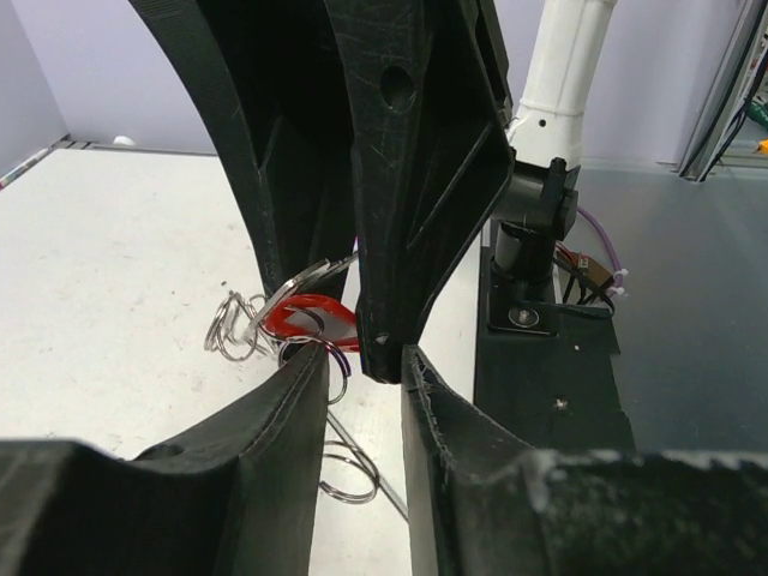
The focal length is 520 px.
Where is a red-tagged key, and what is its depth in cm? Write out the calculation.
Location: (310, 315)
Endpoints: (271, 311), (356, 327)
Size in pixels = √((356 - 271)² + (327 - 311)²) = 86 px
Real size ≈ 2.4 cm
Depth = focal length × real size / size in pixels = 520 × 2.4 / 86 = 14.5 cm
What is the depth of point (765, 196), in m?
0.711
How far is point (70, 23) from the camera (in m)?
0.799
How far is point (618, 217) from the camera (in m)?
0.677
